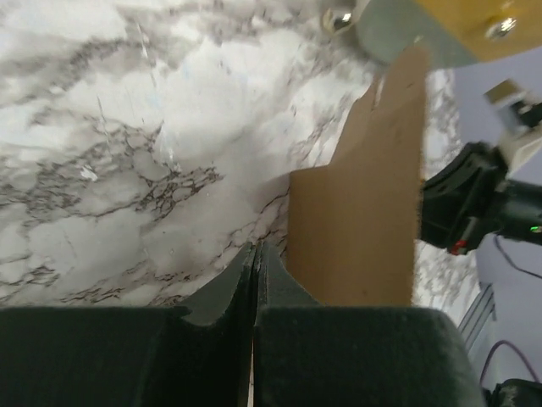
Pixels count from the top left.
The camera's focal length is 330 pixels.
Query: Estimate the camera's range to the point at [329, 141].
Result: Approximately 34.1 cm.
Query: Estimate the camera's range to the point at [489, 261].
Result: Approximately 69.9 cm.
Query: Estimate the camera's range to the point at [227, 314].
Result: Approximately 6.9 cm.
Query: Estimate the camera's range to the point at [235, 75].
Result: Approximately 26.0 cm.
Query: Estimate the camera's range to the point at [36, 206].
Result: Approximately 17.0 cm.
Query: Estimate the camera's range to the point at [395, 104].
Result: Approximately 15.0 cm.
Query: Is the point at [198, 88] less than 13 cm from the camera?
Result: No.
